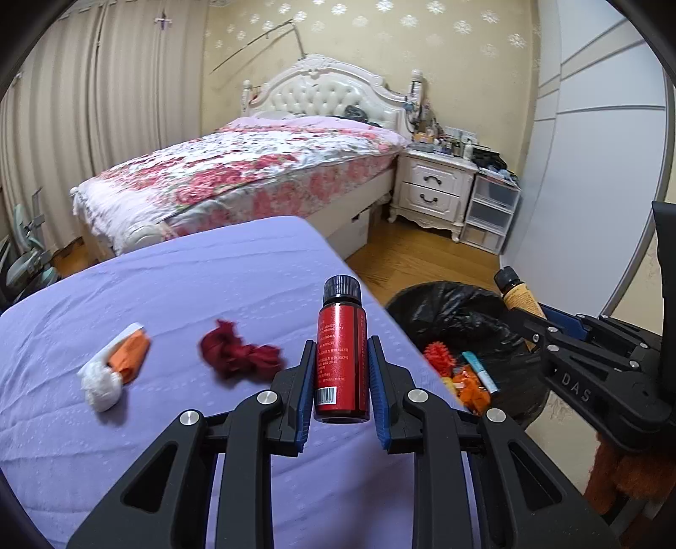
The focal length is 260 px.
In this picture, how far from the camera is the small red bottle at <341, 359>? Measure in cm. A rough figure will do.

About 10 cm.

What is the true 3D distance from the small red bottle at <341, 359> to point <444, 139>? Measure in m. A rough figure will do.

About 2.03 m.

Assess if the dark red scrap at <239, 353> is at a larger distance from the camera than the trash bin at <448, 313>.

no

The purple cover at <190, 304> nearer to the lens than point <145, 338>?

no

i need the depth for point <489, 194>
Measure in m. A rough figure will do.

Somewhere near 1.46 m.

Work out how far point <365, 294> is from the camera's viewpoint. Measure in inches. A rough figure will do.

Approximately 11 in.

